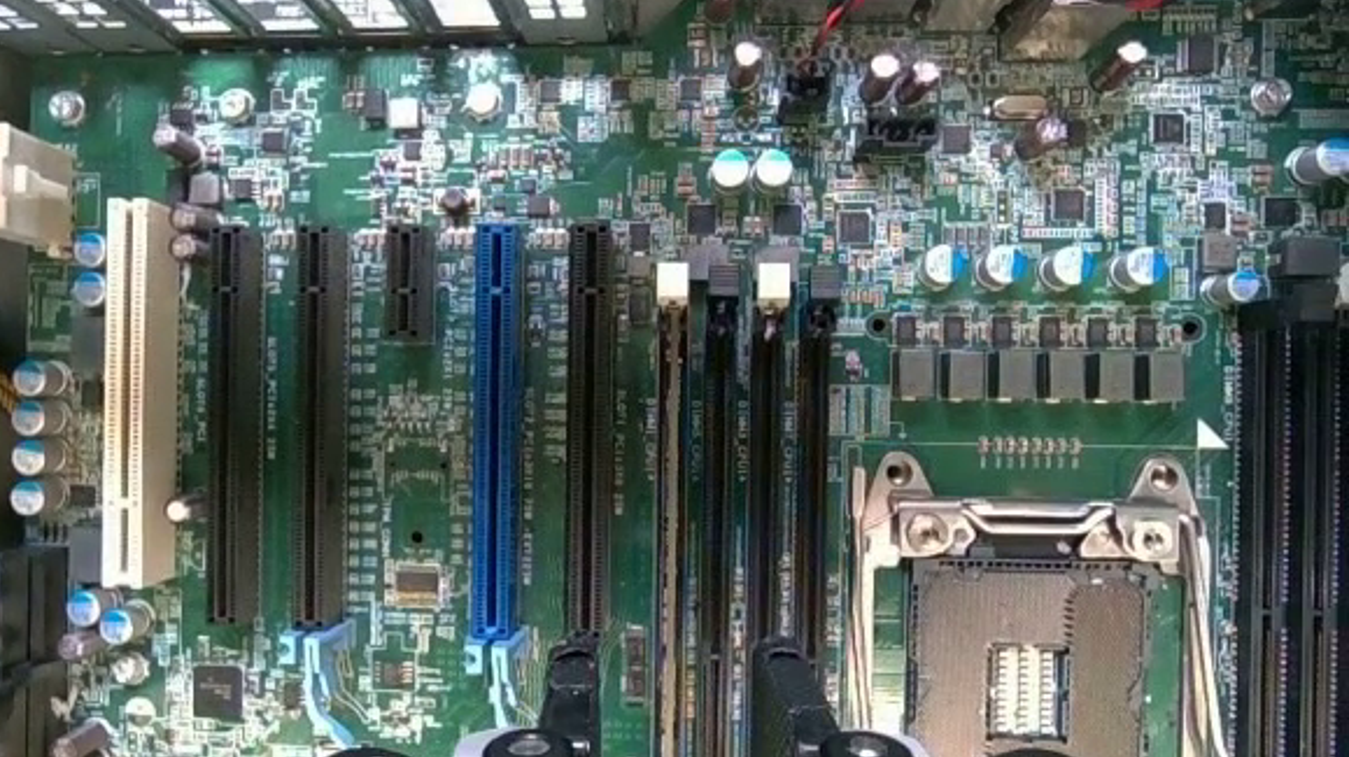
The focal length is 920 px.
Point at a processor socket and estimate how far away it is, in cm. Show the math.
Location: (1035, 648)
Edge pixels: (845, 632), (1213, 638)
Span in the image = √((1213 − 845)² + (638 − 632)²) = 368 px
True span ≈ 7.6 cm
Depth = focal length × true span / span in the image = 920 × 7.6 / 368 = 19.0 cm
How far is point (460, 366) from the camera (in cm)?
20.9
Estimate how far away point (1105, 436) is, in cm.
19.7
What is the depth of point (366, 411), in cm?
21.0
